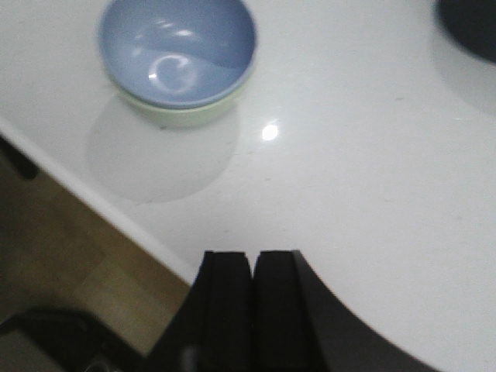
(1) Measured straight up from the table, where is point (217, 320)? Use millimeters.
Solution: 228
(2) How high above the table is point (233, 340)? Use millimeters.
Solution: 232
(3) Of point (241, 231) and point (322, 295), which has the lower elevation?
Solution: point (241, 231)
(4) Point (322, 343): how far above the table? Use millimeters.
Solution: 237
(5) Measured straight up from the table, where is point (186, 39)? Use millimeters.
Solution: 27
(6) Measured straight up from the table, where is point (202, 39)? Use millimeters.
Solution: 30
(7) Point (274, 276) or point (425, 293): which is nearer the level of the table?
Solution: point (425, 293)
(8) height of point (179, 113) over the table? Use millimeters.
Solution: 49
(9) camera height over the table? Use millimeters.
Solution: 315
